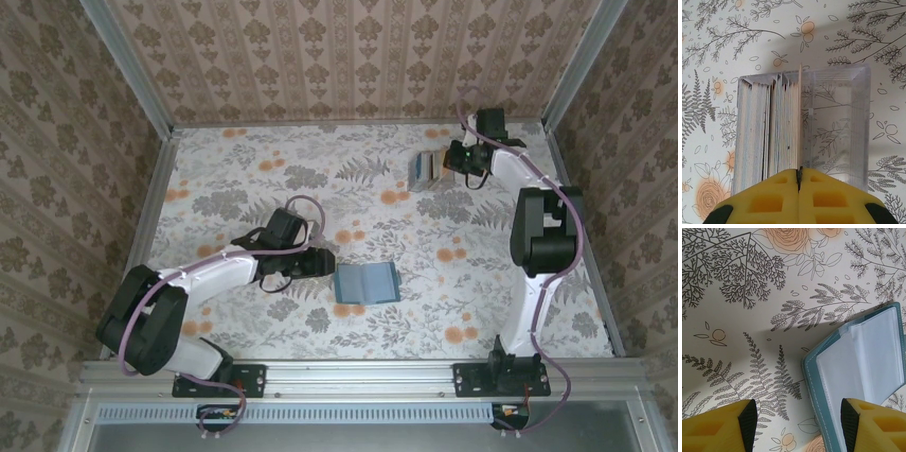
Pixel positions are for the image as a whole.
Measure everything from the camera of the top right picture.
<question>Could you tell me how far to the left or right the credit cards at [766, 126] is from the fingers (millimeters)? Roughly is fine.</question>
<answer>left: 19 mm</answer>
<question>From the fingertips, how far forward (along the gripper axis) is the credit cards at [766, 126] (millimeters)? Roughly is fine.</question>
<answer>42 mm</answer>
